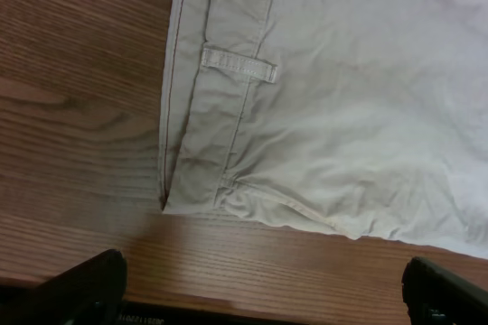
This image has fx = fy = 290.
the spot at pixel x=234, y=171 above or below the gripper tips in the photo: above
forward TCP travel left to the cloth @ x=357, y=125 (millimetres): 166
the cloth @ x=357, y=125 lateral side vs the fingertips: right
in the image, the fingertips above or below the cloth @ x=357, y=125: below
